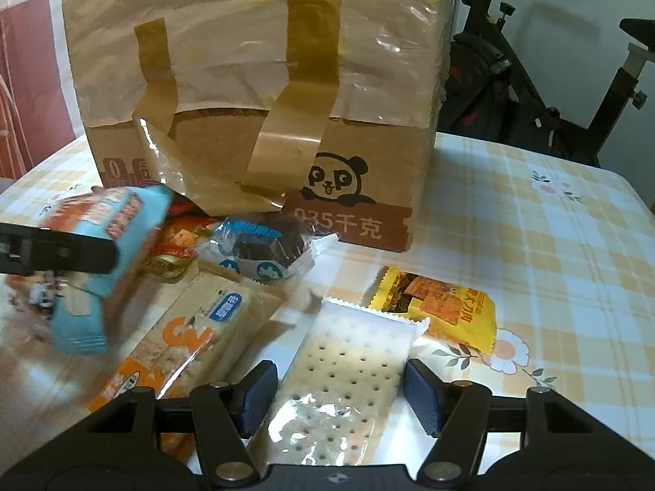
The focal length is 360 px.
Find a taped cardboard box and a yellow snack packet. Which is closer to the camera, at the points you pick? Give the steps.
Taped cardboard box: pixel (229, 29), depth ≈ 15.2 cm
Yellow snack packet: pixel (459, 312), depth ≈ 17.8 cm
Depths: 15.2 < 17.8
Closer: taped cardboard box
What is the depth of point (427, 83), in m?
0.152
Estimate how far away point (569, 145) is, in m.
0.854
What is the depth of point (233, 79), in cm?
17.4
